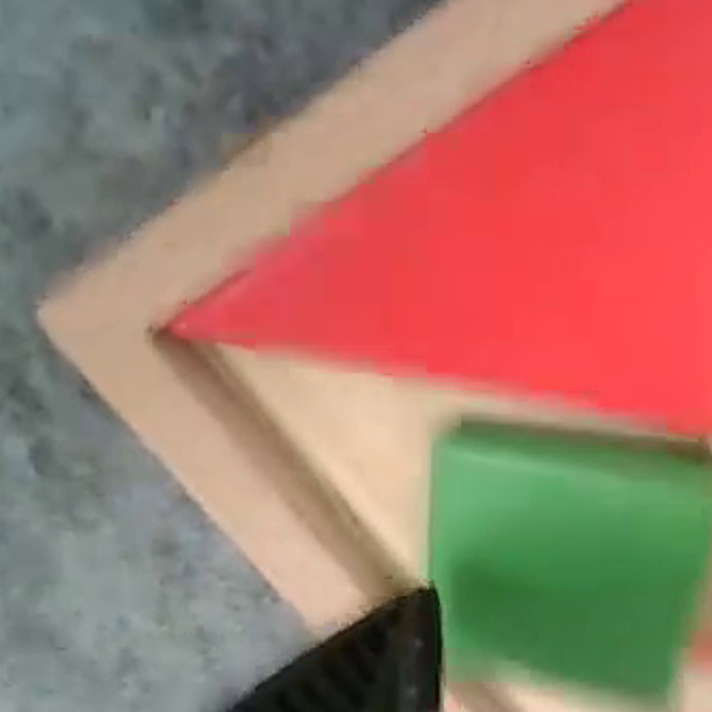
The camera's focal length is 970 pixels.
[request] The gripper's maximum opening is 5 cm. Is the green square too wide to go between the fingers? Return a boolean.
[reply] false
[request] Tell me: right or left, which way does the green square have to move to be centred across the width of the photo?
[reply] left
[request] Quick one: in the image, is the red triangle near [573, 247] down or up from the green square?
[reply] up
